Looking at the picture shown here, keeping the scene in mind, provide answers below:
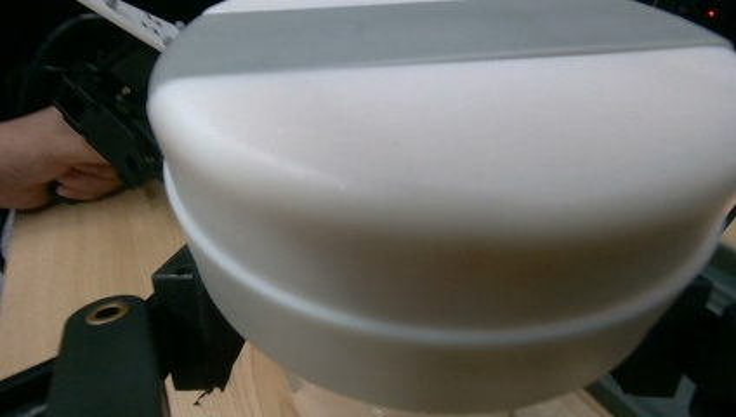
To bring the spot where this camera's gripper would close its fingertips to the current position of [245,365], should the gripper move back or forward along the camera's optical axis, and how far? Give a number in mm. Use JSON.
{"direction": "forward", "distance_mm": 86}

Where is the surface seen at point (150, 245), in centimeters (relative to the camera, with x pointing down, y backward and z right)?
(2.7, -27.0, -15.6)

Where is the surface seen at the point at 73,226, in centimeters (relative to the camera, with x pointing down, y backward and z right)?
(1.4, -29.0, -22.7)

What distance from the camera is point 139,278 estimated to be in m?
0.247

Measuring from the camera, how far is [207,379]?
0.256ft

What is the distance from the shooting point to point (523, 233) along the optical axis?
41 millimetres

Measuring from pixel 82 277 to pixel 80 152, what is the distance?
0.088 metres

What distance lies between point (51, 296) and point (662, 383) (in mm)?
310

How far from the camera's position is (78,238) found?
0.279m

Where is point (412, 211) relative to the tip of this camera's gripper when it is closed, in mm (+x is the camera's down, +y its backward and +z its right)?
(-6, 71, -4)

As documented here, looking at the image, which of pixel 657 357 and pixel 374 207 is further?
pixel 657 357

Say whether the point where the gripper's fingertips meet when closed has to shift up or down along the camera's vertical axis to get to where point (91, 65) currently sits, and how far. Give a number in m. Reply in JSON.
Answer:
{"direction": "up", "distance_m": 0.104}

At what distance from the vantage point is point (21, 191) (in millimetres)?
282

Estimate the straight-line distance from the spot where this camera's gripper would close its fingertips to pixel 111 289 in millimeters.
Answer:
222

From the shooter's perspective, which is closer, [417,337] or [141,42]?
[417,337]

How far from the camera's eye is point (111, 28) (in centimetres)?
24.9

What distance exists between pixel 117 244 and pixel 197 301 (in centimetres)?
24.9

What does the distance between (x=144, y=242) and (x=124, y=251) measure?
0.014 meters

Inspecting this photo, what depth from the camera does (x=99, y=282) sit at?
9.72 inches

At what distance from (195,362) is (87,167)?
0.278 m

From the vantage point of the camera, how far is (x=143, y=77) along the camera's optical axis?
0.261 meters

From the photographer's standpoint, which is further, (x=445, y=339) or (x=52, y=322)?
(x=52, y=322)

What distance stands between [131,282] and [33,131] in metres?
0.129

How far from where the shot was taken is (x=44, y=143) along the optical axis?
0.860ft

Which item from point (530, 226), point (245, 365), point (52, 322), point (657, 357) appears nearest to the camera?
point (530, 226)

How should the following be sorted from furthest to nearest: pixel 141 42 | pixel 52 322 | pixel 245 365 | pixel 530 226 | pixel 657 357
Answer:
pixel 141 42, pixel 52 322, pixel 245 365, pixel 657 357, pixel 530 226

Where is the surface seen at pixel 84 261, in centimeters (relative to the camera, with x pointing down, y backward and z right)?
(3.7, -26.2, -19.8)
